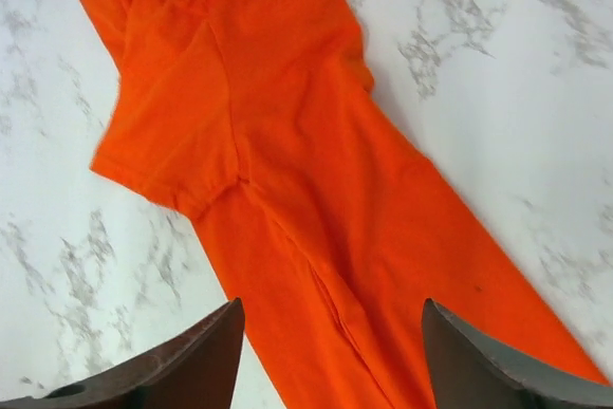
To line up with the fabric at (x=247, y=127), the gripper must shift left.
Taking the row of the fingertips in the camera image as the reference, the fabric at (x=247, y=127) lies above it.
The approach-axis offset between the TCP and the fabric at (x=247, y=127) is 203 mm.
